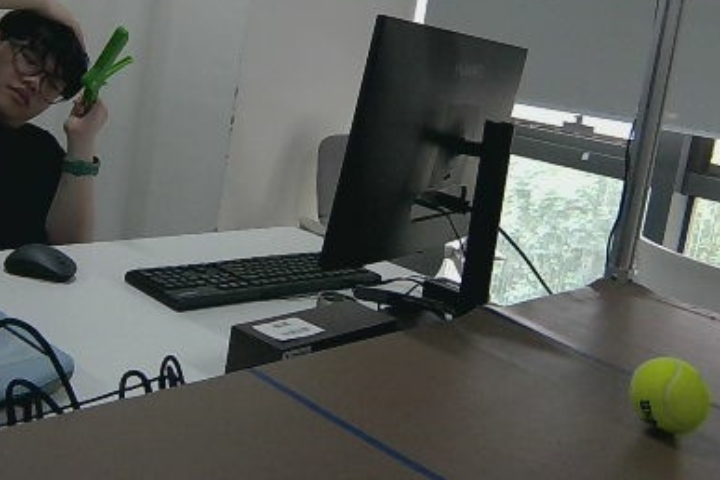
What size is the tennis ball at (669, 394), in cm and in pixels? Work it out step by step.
Actual span: about 6.5 cm
Edges: (669, 358), (669, 432)
Span in pixels = 432 - 358 = 74 px
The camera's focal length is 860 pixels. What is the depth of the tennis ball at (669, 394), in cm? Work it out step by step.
Distance from the camera = focal length * actual span / span in pixels = 860 * 6.5 / 74 = 75.5 cm
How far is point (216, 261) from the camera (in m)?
1.48
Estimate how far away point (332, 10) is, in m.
2.68
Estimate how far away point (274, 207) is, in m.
2.65
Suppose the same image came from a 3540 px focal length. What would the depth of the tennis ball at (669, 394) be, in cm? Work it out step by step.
Distance from the camera = focal length * actual span / span in pixels = 3540 * 6.5 / 74 = 310.9 cm
